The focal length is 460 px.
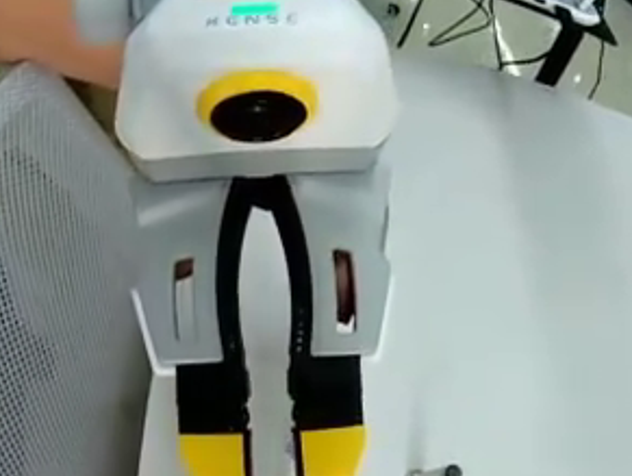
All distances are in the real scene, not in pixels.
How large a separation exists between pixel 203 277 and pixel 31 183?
15.7 centimetres

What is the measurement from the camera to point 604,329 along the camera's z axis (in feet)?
1.134

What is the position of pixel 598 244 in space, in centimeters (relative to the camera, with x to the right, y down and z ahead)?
(28.2, -0.6, 40.0)

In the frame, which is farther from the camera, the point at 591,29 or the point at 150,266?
the point at 591,29

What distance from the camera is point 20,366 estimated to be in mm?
214

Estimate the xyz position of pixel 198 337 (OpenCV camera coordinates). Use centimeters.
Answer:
(-3.4, 2.8, 12.7)

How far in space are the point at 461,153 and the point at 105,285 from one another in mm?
338

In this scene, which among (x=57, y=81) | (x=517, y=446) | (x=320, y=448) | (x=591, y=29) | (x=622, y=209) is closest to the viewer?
(x=320, y=448)

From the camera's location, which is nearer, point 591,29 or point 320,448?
point 320,448

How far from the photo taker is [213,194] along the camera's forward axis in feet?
0.461

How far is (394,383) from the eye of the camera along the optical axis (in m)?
0.293

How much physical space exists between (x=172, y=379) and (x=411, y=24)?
83.69 inches

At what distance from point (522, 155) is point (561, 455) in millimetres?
299

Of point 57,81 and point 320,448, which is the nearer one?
point 320,448

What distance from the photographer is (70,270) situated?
25.6 cm

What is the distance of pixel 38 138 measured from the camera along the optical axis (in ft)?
0.714

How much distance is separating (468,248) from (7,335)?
336mm

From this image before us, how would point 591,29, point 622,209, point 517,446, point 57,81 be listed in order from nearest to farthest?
point 57,81, point 517,446, point 591,29, point 622,209

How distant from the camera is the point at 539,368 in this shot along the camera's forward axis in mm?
314

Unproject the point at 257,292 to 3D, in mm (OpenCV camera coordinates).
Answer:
(-41, 37, 317)

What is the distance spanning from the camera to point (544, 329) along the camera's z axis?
1.097ft

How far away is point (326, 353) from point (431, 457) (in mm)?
187

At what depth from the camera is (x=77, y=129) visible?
0.245m
